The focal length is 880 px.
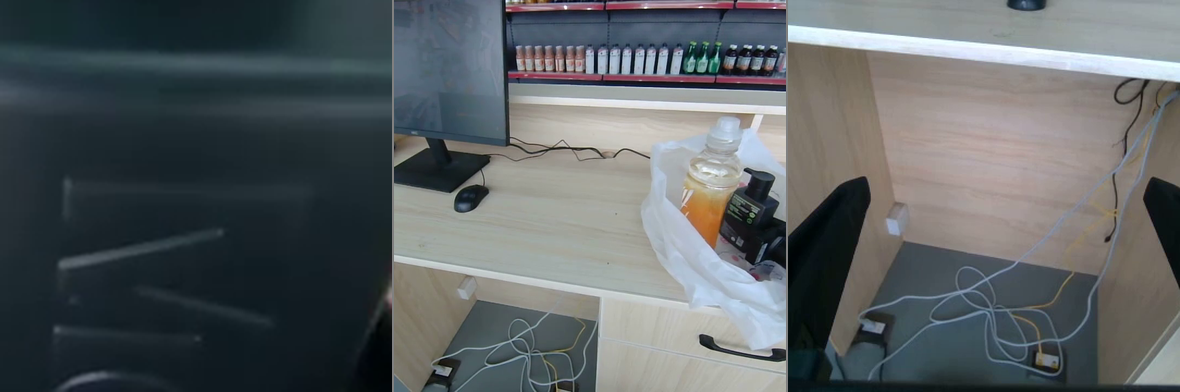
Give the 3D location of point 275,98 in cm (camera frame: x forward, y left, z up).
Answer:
(5.9, -0.5, 0.6)

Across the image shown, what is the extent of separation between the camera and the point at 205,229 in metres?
0.064

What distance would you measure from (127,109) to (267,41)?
0.010m

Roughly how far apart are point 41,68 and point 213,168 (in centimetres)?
1.4

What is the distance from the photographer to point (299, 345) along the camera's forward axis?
0.238ft

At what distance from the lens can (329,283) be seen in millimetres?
69

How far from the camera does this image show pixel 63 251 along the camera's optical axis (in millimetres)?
64

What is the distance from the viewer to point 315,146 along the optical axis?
0.061 metres

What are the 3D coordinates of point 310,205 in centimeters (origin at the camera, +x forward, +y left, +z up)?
(6.4, -0.8, -0.1)

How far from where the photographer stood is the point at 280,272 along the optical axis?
0.068 metres

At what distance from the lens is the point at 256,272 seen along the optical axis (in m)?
0.067

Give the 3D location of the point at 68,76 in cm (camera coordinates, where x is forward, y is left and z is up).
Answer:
(5.7, 0.8, 0.8)

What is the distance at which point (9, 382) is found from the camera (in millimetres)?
71

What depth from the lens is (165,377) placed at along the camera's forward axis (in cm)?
7.3
